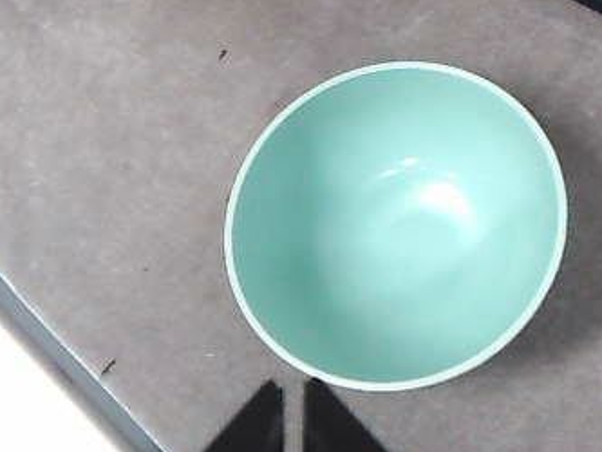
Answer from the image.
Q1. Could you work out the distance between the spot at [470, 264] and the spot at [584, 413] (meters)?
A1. 0.066 meters

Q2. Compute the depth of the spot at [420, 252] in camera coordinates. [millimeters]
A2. 324 millimeters

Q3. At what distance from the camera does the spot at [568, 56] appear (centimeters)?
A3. 33.7 centimeters

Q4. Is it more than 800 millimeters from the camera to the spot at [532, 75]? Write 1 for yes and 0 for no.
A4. 0

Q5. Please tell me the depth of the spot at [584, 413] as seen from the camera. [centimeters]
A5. 29.1 centimeters

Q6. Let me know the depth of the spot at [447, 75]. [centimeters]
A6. 29.0 centimeters

